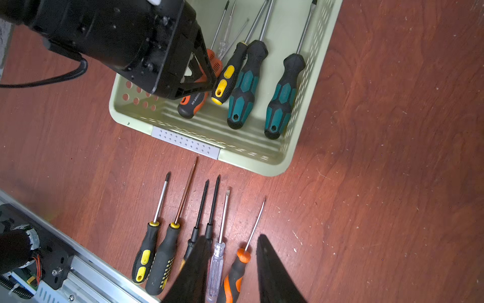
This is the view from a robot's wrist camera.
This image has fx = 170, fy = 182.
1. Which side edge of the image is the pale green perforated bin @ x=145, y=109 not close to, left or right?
Right
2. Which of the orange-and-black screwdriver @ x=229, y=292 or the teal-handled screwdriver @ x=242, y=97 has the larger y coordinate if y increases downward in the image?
The orange-and-black screwdriver
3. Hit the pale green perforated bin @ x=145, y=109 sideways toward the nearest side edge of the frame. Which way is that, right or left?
Left
